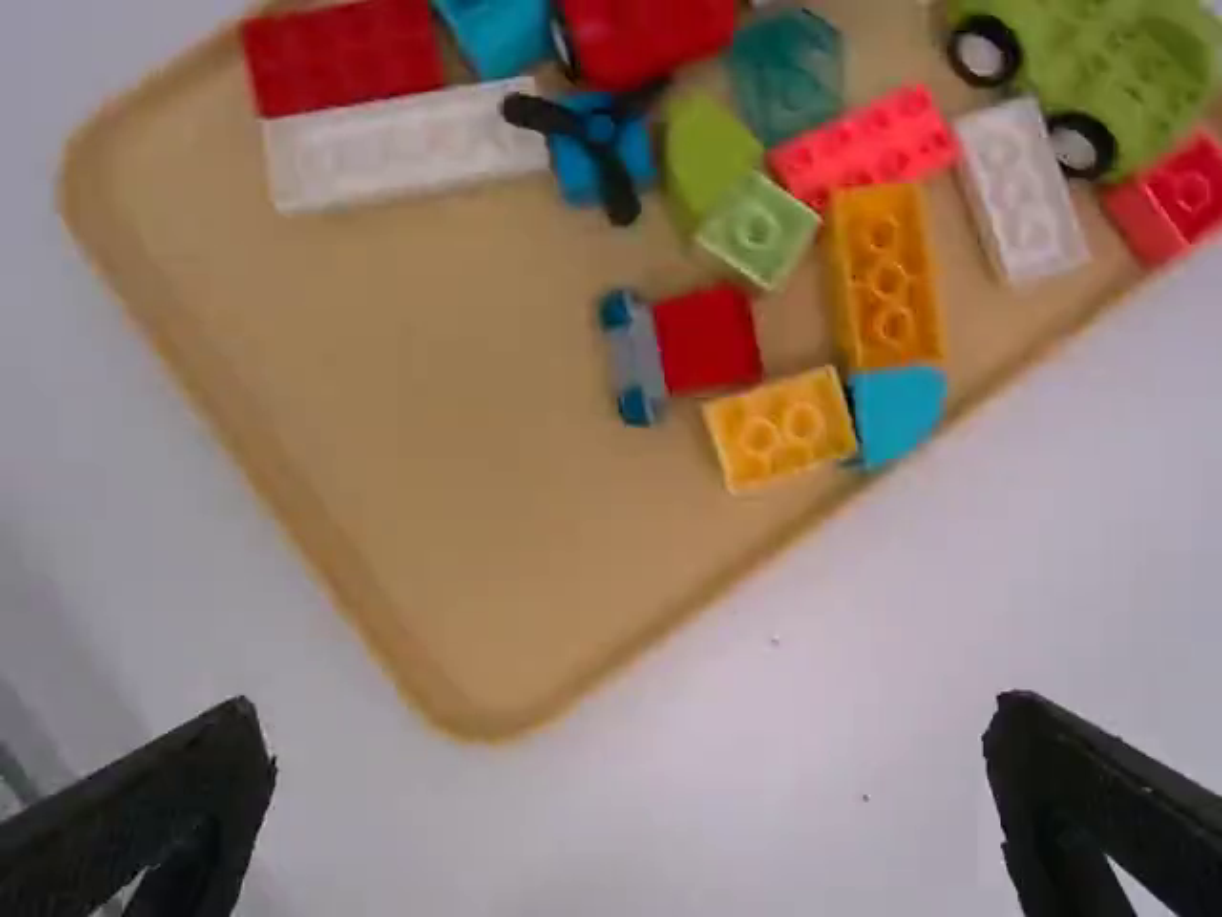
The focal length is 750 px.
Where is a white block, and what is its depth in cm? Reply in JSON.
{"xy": [1022, 191], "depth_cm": 27.5}
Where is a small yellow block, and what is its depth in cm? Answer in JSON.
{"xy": [778, 432], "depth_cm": 26.0}
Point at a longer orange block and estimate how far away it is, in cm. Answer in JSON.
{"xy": [884, 277], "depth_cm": 26.4}
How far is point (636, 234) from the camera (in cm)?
27.9
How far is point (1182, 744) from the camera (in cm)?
29.6
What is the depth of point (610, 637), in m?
0.28
